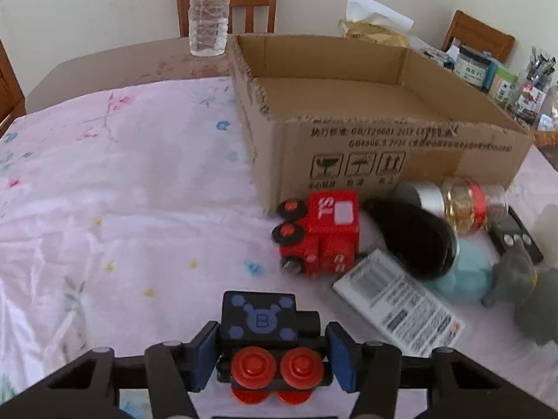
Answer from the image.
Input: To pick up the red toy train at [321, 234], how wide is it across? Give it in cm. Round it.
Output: About 5 cm, judging by the image.
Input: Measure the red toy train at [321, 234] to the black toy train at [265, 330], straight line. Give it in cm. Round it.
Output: They're about 7 cm apart.
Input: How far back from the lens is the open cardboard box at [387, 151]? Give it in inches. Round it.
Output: Maybe 8 in.
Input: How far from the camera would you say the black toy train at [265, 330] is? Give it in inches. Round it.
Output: Roughly 5 in.
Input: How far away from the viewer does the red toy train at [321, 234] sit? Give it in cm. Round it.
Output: It's 18 cm away.
